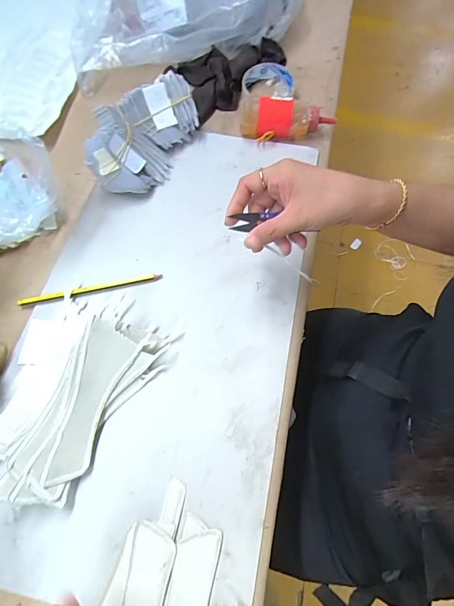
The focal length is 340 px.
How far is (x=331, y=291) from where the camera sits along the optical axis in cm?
128.9

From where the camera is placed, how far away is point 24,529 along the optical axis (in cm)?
31.5

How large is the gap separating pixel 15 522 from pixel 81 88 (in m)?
0.581

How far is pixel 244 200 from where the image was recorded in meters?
0.326

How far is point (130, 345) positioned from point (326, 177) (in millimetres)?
251

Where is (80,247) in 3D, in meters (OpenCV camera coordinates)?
(-0.188, -0.071, 0.433)

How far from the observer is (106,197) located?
0.471m

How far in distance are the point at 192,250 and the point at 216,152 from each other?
0.168 metres

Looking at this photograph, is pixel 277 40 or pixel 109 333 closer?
pixel 109 333

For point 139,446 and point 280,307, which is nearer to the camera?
point 139,446

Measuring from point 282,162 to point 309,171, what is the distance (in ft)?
0.087

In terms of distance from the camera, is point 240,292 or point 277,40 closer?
point 240,292

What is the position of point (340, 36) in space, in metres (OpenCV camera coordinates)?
(0.205, -0.481, 0.612)

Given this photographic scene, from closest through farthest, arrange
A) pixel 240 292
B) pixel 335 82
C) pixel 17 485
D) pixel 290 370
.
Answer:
pixel 17 485 < pixel 290 370 < pixel 240 292 < pixel 335 82

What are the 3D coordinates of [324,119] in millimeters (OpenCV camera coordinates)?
(143, -271, 500)

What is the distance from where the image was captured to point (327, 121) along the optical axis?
19.78 inches

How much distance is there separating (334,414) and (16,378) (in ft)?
1.163

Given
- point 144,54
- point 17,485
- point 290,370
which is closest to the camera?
point 17,485

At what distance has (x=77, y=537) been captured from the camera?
31.3 centimetres

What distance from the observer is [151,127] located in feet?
1.562

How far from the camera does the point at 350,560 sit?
0.398m

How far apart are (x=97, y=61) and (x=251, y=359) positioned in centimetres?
49.9

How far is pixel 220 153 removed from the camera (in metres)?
0.501
